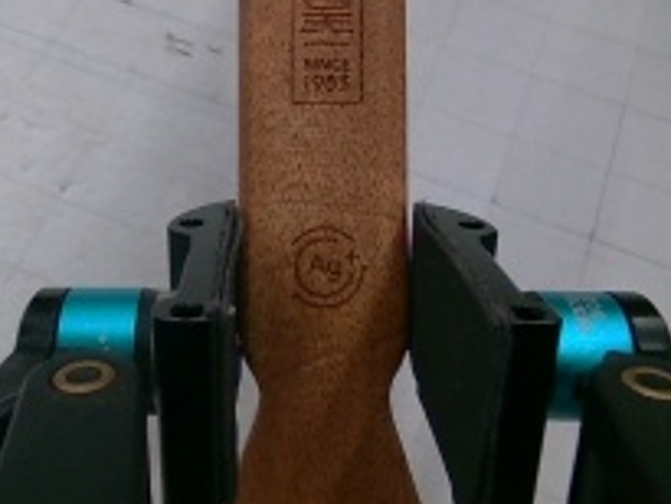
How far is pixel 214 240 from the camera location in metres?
0.09

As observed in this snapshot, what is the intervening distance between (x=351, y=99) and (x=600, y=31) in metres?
0.13

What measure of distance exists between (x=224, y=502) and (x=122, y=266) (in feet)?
0.29

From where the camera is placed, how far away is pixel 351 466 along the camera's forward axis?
90mm

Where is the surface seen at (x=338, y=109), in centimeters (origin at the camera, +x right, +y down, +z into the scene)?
(0.0, -1.8, 9.1)

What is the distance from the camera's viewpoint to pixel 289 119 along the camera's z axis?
3.53 inches

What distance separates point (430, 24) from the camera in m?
0.19

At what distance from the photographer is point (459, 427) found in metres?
0.09

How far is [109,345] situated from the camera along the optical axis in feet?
0.26

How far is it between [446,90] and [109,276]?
3.78 inches

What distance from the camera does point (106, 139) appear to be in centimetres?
16.9

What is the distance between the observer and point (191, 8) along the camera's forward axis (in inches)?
7.34

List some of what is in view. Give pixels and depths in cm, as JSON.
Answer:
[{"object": "spatula", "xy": [325, 83], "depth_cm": 9.1}]

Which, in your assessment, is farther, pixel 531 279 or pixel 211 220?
pixel 531 279

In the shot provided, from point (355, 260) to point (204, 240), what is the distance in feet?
0.06

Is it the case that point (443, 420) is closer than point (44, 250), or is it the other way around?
point (443, 420)

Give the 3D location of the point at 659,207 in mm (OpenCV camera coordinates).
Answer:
(76, -11, 178)
